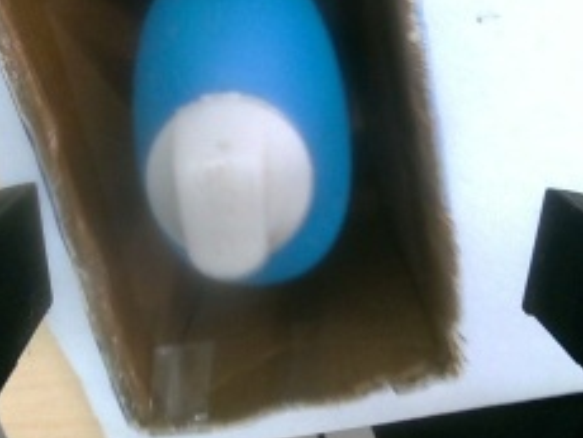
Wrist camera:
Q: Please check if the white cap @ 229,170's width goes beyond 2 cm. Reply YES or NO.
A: YES
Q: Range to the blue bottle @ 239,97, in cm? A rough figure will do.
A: 11 cm
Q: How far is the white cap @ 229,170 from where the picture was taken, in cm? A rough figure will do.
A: 10 cm
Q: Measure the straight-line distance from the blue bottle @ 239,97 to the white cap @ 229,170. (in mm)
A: 18 mm
